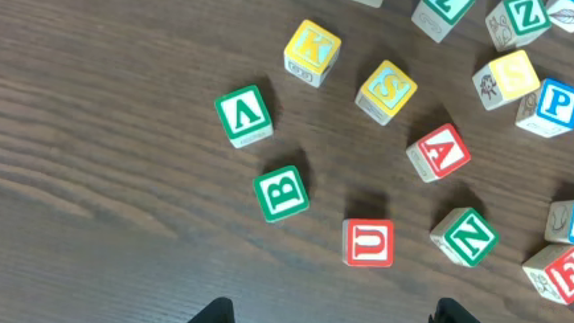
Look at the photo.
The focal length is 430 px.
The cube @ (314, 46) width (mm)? 33 mm.
